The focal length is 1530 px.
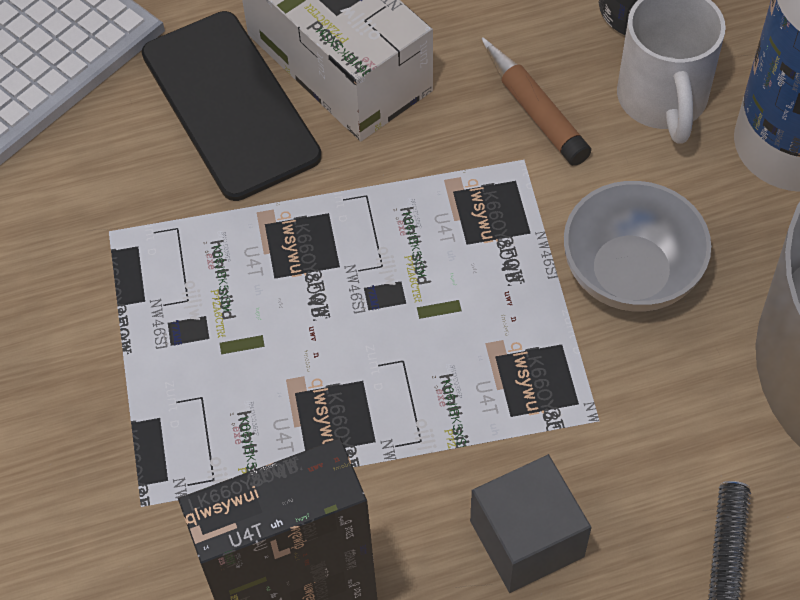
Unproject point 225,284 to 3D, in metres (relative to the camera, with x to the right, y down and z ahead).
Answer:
(-0.119, -0.011, 1.040)

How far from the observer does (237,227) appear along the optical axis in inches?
41.84

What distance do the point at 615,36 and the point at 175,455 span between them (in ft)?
1.496

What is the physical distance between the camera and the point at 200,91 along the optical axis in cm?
111.3

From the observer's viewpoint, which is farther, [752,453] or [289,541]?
[752,453]

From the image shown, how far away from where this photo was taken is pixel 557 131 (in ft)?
3.534

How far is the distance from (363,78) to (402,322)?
16.9 cm

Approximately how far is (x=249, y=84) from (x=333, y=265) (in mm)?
164

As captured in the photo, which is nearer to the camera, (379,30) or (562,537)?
(562,537)

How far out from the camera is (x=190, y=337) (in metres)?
1.020

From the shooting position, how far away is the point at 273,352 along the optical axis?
1013mm

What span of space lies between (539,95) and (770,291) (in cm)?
23.2

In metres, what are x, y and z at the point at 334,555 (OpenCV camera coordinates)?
(-0.035, 0.137, 0.819)

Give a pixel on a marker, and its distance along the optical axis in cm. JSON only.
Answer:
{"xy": [540, 107], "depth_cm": 108.7}

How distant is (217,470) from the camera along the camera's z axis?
0.971 meters

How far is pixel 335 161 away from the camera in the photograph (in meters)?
1.089

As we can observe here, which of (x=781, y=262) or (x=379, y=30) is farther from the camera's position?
(x=379, y=30)

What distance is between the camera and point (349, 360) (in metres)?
1.008
